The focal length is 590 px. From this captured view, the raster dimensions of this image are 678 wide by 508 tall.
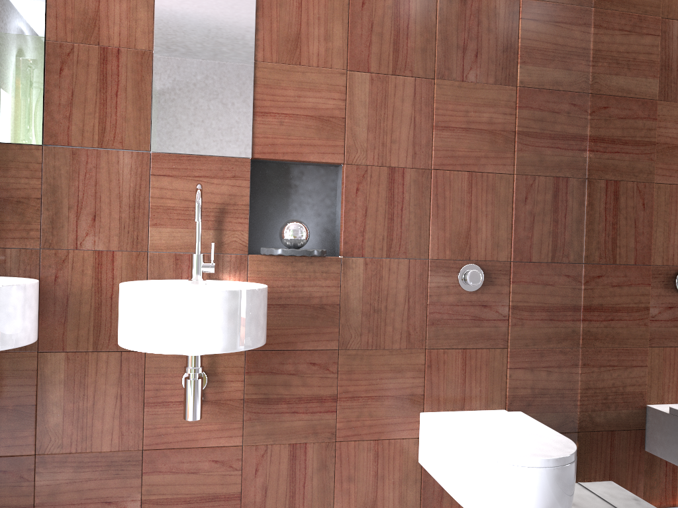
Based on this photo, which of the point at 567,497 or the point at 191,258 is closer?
the point at 567,497

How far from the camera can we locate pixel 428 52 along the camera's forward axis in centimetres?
206

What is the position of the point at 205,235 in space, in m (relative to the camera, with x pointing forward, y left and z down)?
(1.91, 0.43, -0.06)

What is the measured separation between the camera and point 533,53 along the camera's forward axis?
2135 mm

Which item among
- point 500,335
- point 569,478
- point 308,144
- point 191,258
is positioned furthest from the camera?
point 500,335

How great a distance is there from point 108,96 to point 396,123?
0.94 m

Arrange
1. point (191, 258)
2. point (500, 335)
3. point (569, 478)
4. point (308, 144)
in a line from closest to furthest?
1. point (569, 478)
2. point (191, 258)
3. point (308, 144)
4. point (500, 335)

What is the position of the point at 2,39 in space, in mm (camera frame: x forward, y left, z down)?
(1762, 1010, -645)

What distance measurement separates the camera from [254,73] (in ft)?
6.34

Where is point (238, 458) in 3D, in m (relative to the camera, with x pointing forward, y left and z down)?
(1.94, 0.33, 0.68)

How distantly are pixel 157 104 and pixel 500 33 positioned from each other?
1228 mm

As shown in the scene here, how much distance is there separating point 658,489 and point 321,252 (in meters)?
1.28

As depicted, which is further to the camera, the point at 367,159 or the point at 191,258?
the point at 367,159

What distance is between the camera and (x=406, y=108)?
205cm

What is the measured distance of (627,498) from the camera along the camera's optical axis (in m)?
1.94

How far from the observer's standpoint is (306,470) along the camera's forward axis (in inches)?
78.5

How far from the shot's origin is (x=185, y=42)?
1876 mm

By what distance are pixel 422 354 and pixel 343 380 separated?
0.97 feet

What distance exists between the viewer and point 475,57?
2.09 metres

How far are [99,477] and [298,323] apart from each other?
2.59 ft

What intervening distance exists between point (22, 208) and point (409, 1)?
1.44 m

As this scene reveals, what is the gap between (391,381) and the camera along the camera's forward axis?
2.05 metres

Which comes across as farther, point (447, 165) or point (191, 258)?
point (447, 165)
